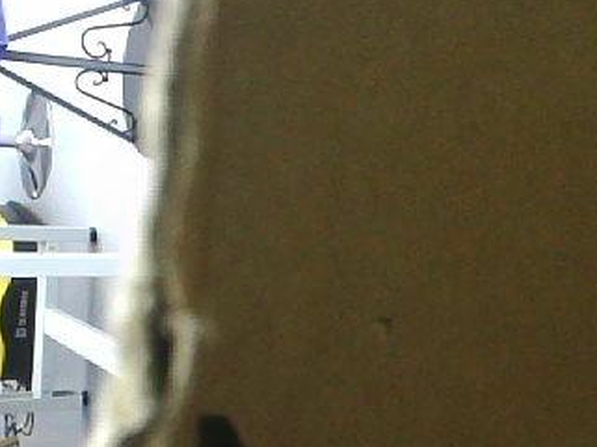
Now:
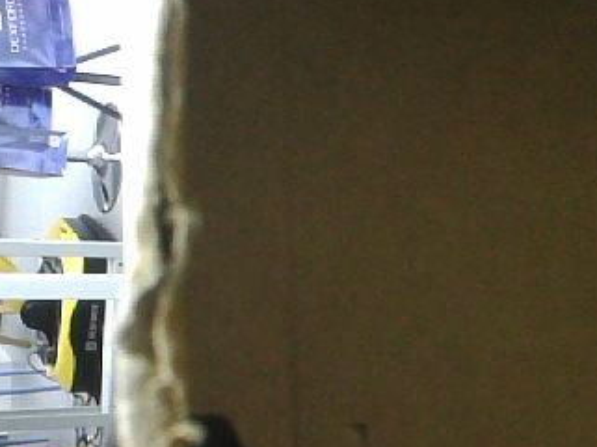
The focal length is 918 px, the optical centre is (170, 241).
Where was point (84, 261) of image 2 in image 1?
[13, 244]
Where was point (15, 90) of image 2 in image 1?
out of view
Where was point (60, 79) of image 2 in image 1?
out of view
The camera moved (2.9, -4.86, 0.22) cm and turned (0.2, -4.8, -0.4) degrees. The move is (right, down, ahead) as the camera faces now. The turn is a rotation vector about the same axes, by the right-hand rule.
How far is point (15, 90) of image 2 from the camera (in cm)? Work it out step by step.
Same point in image 1: out of view, so can't triangulate
Estimated depth ≈ 262.1 cm
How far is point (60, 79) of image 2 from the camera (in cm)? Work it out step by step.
Same point in image 1: out of view, so can't triangulate
Estimated depth ≈ 258.4 cm
